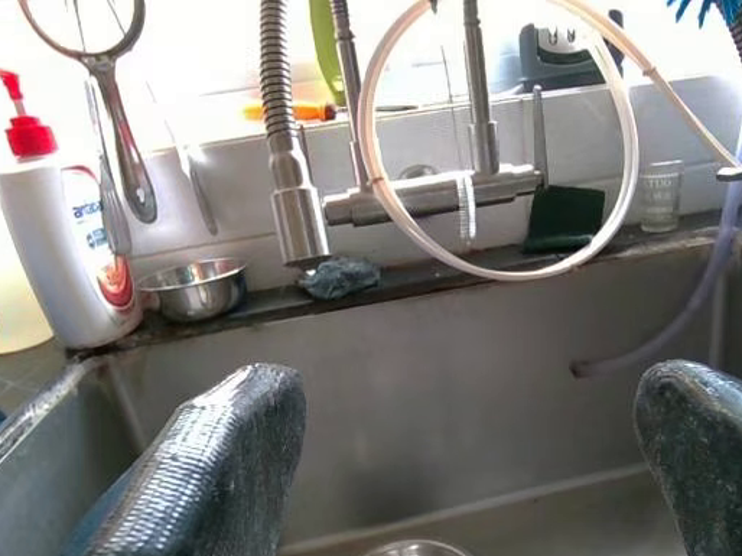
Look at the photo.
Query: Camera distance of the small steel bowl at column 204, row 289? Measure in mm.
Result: 440
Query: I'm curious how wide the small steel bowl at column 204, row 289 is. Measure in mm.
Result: 68
